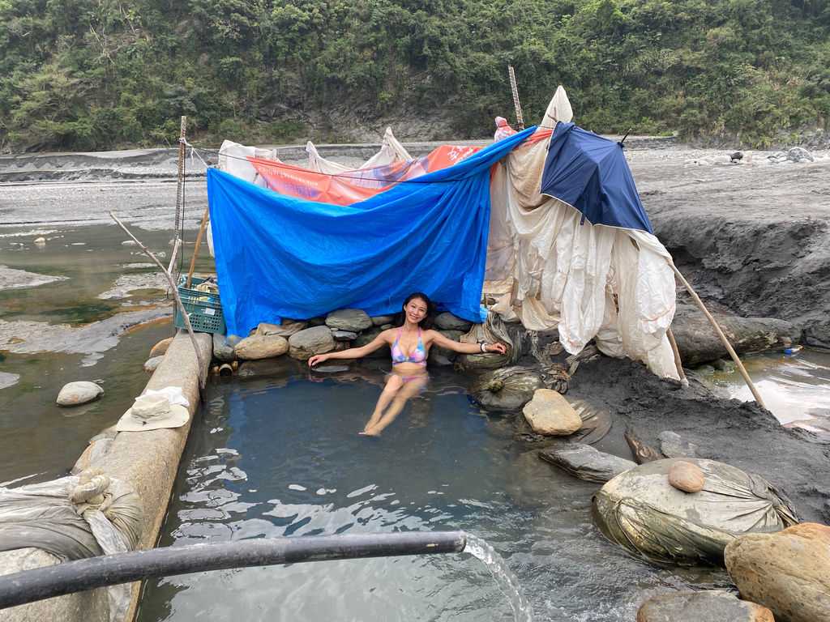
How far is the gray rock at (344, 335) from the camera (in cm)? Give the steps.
Opposite edges: (331, 332), (358, 336)
Actual size ≈ 30.7 cm
Size in the image = √((358 - 331)² + (336 - 332)²) = 27 px
Focal length ≈ 510 px
Depth = focal length · actual size / size in the image = 510 · 30.7 / 27 = 579.9 cm
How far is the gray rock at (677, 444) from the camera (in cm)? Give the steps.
Opposite edges: (659, 445), (696, 445)
Actual size ≈ 26.5 cm
Size in the image = 696 - 659 = 37 px
Depth = focal length · actual size / size in the image = 510 · 26.5 / 37 = 365.3 cm
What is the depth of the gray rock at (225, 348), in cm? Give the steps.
Opposite edges: (223, 335), (223, 362)
Actual size ≈ 30.2 cm
Size in the image = 362 - 335 = 27 px
Depth = focal length · actual size / size in the image = 510 · 30.2 / 27 = 570.4 cm
